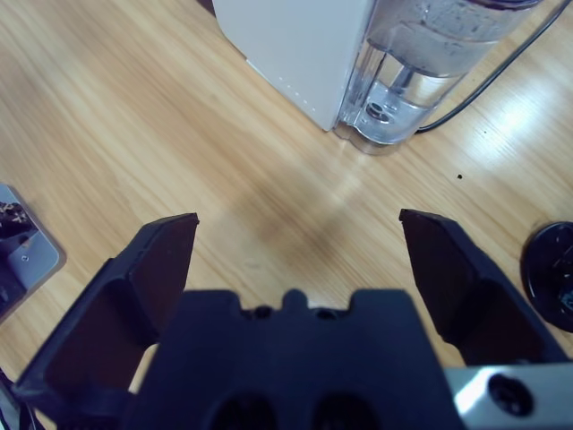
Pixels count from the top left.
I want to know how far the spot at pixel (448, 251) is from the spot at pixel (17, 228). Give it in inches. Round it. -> roughly 13 in
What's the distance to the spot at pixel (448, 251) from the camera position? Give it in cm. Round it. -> roughly 9 cm
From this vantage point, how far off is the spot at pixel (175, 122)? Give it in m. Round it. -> roughly 0.28 m
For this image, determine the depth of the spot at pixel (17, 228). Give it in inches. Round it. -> roughly 9 in
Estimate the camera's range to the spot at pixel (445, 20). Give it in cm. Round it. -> roughly 13 cm
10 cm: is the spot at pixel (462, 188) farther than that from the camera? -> yes
